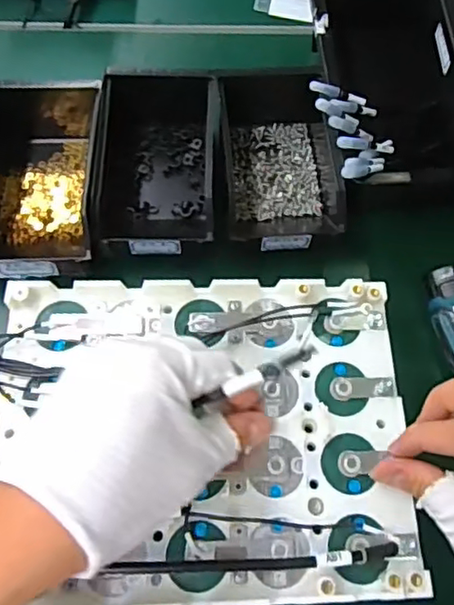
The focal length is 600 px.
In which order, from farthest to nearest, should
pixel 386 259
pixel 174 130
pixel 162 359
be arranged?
pixel 174 130
pixel 386 259
pixel 162 359

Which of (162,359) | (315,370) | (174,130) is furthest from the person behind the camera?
(174,130)

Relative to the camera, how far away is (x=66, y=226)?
22.40 inches

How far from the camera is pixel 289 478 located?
13.75 inches

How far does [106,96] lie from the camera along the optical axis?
1.787 feet

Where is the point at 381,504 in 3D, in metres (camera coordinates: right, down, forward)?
(0.085, 0.109, 0.342)

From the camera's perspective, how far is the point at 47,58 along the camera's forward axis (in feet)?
2.149

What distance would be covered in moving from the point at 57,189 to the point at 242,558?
0.391 metres

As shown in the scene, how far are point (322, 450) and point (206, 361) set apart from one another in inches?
4.10

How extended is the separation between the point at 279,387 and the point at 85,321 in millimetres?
124

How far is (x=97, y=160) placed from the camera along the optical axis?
517 mm

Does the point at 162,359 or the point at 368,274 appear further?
the point at 368,274

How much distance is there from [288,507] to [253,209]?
0.995 feet

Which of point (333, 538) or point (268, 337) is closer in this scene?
point (333, 538)

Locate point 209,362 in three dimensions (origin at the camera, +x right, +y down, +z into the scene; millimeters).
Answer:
(-7, 27, 296)

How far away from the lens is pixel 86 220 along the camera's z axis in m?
0.499

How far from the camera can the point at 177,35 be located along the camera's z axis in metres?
0.674

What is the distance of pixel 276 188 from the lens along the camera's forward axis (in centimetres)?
58.5

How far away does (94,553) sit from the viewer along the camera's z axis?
0.246 m

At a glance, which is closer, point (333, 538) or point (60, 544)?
point (60, 544)

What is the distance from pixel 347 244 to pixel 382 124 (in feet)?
0.554

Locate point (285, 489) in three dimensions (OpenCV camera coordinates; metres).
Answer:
(0.033, 0.101, 0.347)

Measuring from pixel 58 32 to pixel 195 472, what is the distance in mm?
575
